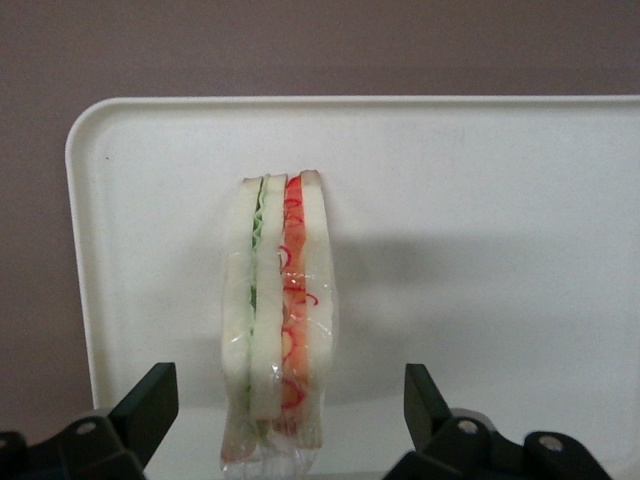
Centering the tool tip on the tray at pixel column 480, row 200 calls for a sideways translation of 112 mm to the right.
On the wrist cam picture, the tray at pixel column 480, row 200 is away from where the fingers aim, vertically, by 66 mm up.
Relative to the gripper's fingertips, the sandwich at pixel column 281, row 320 is positioned 5 mm to the left, 20 mm up and 5 mm forward.
The axial distance from the jaws to the tray at pixel column 480, row 200 is 92 mm.
